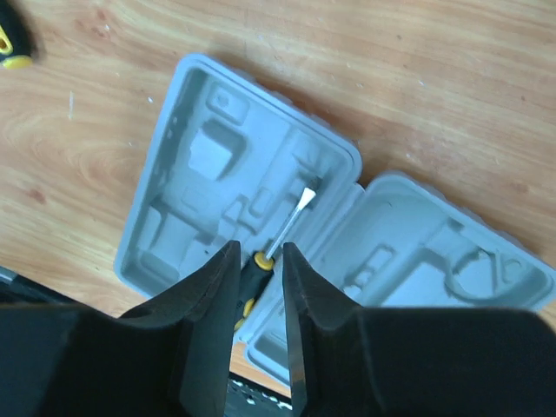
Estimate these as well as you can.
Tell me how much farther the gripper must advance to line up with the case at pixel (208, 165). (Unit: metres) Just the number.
0.081
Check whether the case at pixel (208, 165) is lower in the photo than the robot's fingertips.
no
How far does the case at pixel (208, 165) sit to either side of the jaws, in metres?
left by 0.037
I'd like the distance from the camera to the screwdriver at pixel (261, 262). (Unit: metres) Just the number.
0.238
